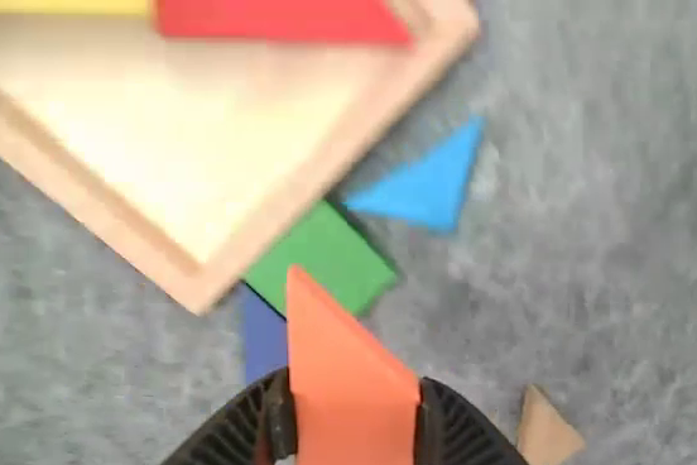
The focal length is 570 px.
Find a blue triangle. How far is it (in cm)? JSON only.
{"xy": [431, 188], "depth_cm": 18.1}
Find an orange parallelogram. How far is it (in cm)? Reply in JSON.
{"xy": [349, 431], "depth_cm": 12.6}
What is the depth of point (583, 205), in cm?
19.6
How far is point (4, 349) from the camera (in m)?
0.195
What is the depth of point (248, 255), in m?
0.184
